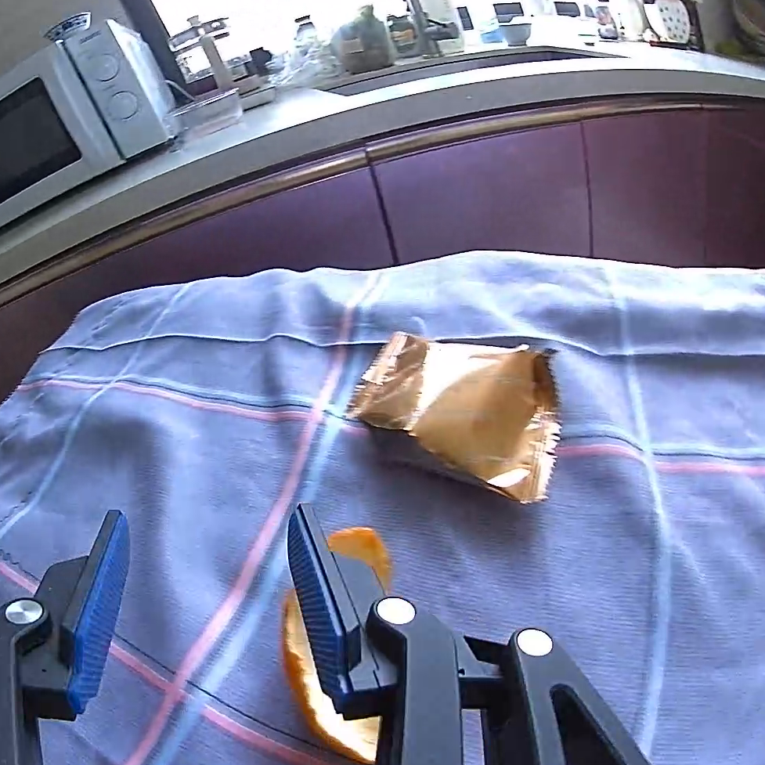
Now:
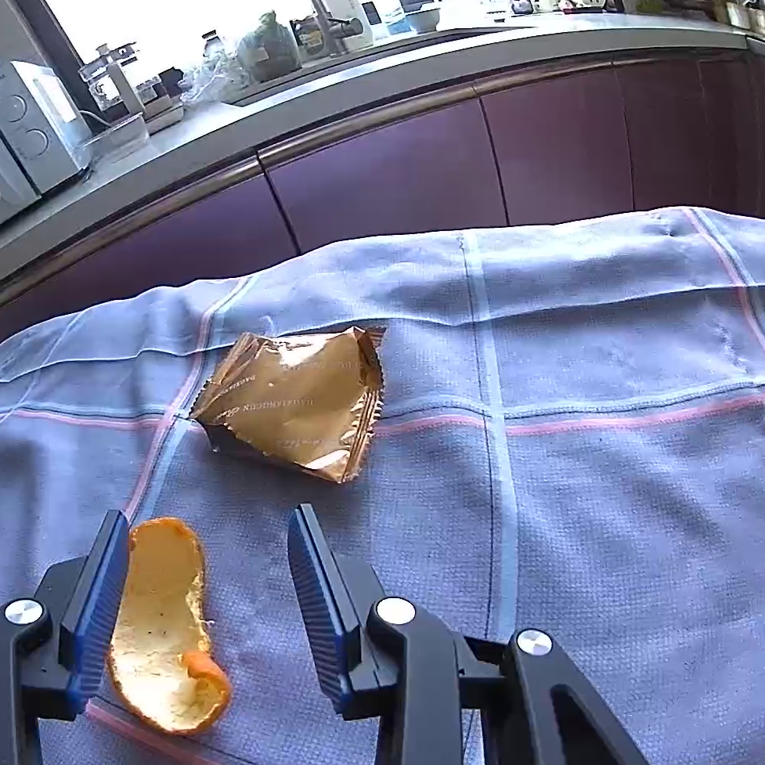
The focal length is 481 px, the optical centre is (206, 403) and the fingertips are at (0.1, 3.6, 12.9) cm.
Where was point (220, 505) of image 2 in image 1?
[387, 514]
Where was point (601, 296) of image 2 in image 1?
[725, 348]
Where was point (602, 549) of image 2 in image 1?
[730, 583]
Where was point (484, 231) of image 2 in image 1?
[617, 264]
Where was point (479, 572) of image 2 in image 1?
[640, 598]
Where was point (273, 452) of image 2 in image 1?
[457, 465]
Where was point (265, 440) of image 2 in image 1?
[449, 451]
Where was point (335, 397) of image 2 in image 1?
[513, 414]
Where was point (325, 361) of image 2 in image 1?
[503, 375]
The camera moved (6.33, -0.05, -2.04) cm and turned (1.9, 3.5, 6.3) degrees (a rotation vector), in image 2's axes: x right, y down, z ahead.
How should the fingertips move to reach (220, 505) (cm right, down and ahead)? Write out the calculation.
In image 1: (387, 514)
Lens distortion: too large to triangulate
Depth: about 20.8 cm
Right of the camera = (x - centre x) * depth / focal length = (220 - 206) * 20.8 / 481 = 0.6 cm
Down from the camera = (y - centre y) * depth / focal length = (505 - 403) * 20.8 / 481 = 4.4 cm
From the fingertips = (right, down, depth) - fingertips = (0.6, 4.4, 20.8) - (0.1, 3.6, 12.9) = (0.5, 0.8, 7.9) cm
Is that point where the fingertips would close? no
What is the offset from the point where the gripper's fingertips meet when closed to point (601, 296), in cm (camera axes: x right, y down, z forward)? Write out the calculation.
In image 1: (725, 348)
Lens distortion: too large to triangulate
Depth: about 17.3 cm
Right of the camera: about 19.5 cm
Down from the camera: about -5.3 cm
From the fingertips = (right, down, depth) - fingertips = (19.5, -5.3, 17.3) - (0.1, 3.6, 12.9) = (19.4, -8.9, 4.4) cm
Is that point where the fingertips would close? no
